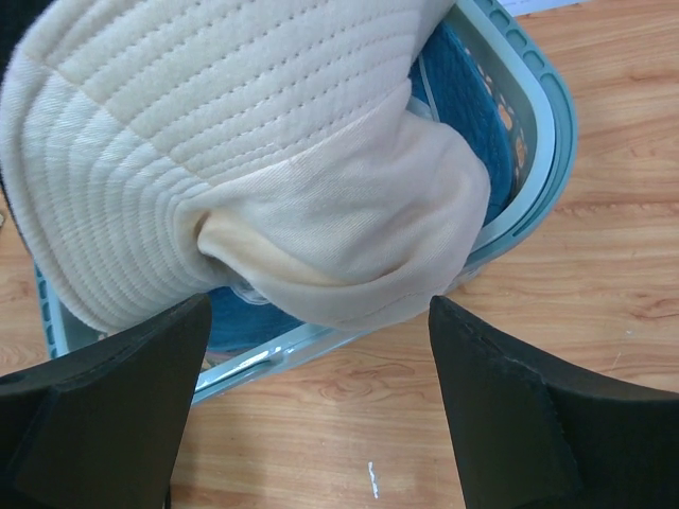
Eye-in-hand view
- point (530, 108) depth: 18 centimeters
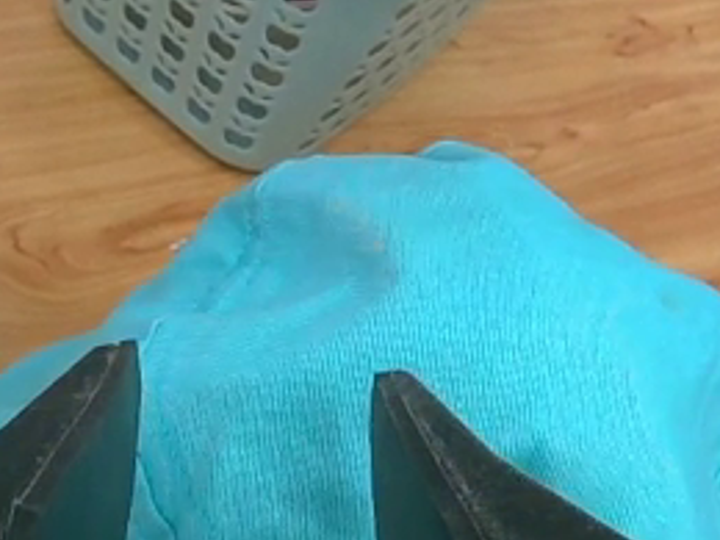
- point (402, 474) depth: 11 centimeters
